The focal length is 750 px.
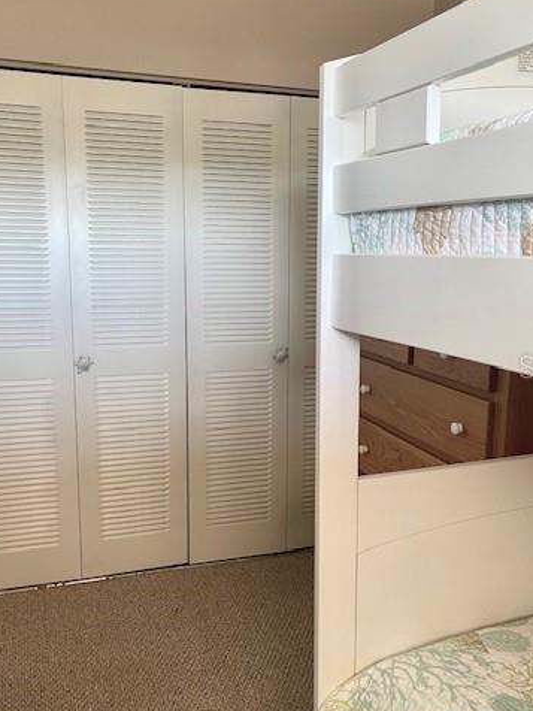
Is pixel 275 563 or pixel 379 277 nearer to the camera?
pixel 379 277

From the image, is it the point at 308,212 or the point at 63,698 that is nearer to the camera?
the point at 63,698

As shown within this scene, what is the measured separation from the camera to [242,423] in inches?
116

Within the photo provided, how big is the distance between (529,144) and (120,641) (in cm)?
206

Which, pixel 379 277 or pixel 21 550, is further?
pixel 21 550

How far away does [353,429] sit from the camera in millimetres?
1434

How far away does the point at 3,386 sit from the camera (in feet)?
8.68

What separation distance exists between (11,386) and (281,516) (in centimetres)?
116

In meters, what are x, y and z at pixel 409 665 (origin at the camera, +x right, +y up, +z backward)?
(0.27, -0.58, -1.38)

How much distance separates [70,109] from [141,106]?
237 millimetres

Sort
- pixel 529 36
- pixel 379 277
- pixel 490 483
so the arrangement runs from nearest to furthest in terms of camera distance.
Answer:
pixel 529 36 → pixel 379 277 → pixel 490 483

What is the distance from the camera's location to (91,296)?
2.69 meters

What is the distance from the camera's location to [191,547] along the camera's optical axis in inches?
116

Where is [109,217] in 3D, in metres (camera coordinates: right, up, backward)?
(-0.55, 0.48, -2.67)

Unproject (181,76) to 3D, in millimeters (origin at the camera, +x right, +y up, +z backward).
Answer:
(-294, 964, -2634)

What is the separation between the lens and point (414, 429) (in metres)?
1.98

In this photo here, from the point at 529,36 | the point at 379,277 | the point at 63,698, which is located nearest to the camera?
the point at 529,36

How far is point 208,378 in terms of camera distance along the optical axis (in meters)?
2.87

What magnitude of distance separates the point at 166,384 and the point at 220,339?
26 centimetres

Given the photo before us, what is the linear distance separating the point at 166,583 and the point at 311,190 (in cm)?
158

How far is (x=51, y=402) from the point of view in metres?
2.70

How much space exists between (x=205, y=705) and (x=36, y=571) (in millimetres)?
988

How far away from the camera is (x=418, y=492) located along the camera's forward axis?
147cm
